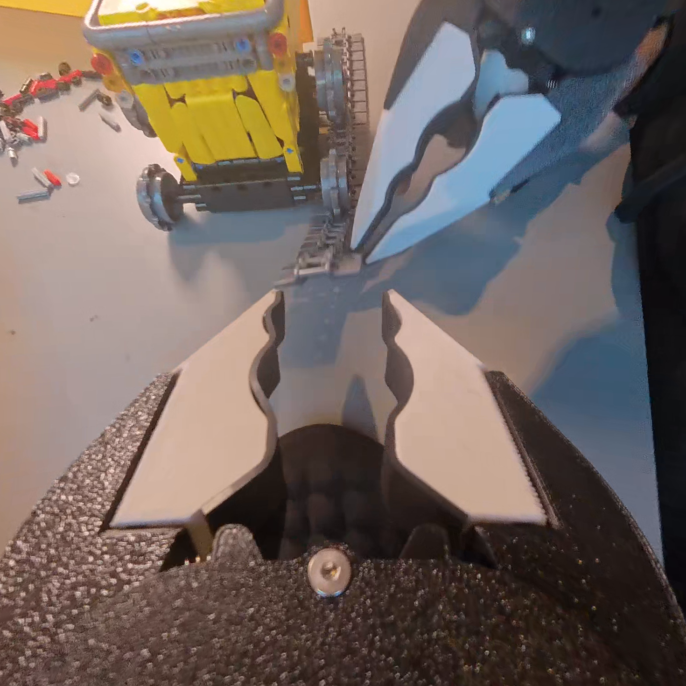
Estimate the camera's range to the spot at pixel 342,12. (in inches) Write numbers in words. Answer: Thirteen inches
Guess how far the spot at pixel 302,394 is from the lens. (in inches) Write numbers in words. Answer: Eight inches
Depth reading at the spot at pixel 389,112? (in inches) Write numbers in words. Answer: Seven inches
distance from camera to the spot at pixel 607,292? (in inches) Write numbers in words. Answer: Nine inches
